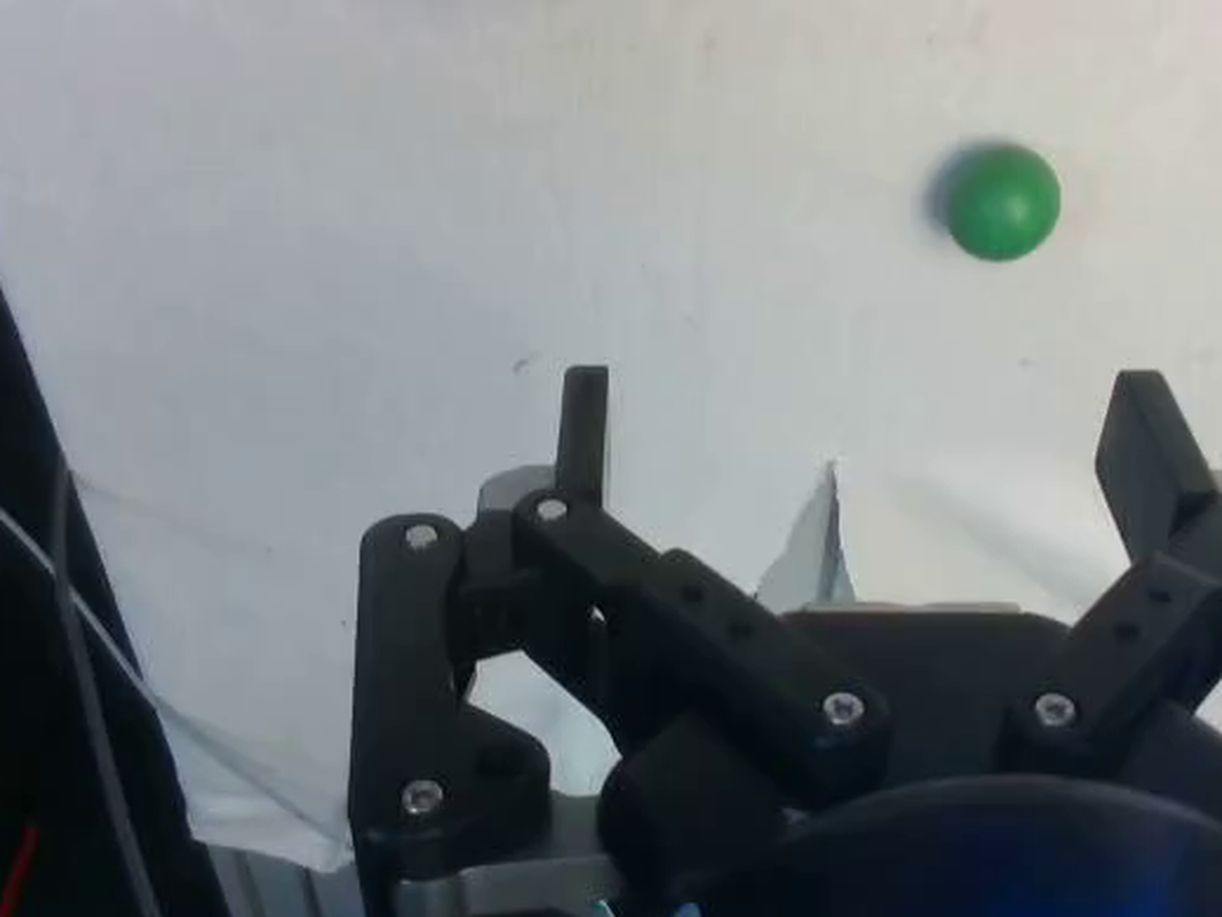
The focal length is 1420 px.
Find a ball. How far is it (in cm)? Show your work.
Position in the image: (1004, 203)
Edge pixels: (948, 203), (1061, 203)
Size in pixels = 1061 - 948 = 113 px
Real size ≈ 4.2 cm
Depth = focal length * real size / size in pixels = 1420 * 4.2 / 113 = 52.8 cm
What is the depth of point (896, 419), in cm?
66.8
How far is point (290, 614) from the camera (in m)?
0.78
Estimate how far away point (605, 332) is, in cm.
63.7
